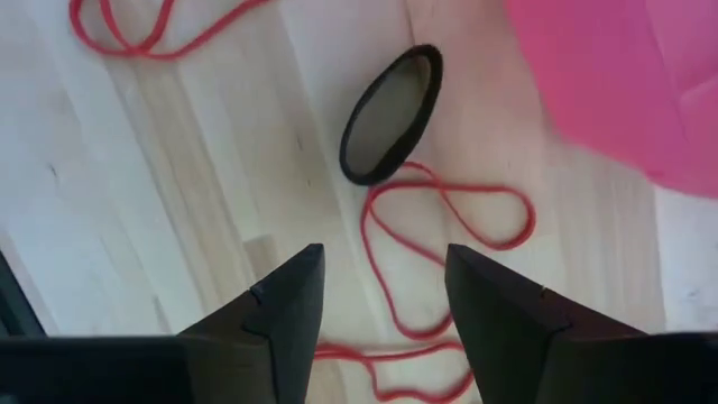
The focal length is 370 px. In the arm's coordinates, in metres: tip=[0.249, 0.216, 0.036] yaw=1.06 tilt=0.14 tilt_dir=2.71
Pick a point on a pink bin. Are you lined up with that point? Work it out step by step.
Pink bin: at (622, 54)
Spot straight below the gripper: (384, 222)
Gap right in the image ≈ 0.059 m
Gap up in the image ≈ 0.059 m
Image right, in the arm's axes = (cos(yaw), sin(yaw)) = (cos(1.06), sin(1.06)) = (0.489, 0.872)
Image up, in the arm's axes = (-sin(yaw), cos(yaw)) = (-0.872, 0.489)
Move = gap right × image right + gap up × image up = 0.059 × (0.489, 0.872) + 0.059 × (-0.872, 0.489) = (-0.023, 0.080) m
Goal = tip + move = (0.249, 0.216) + (-0.023, 0.080) = (0.226, 0.296) m
Distance to move = √((-0.023)² + 0.080²) = 0.083 m
Lined up (within 0.02 m)? 0.083 ≥ 0.02, so no
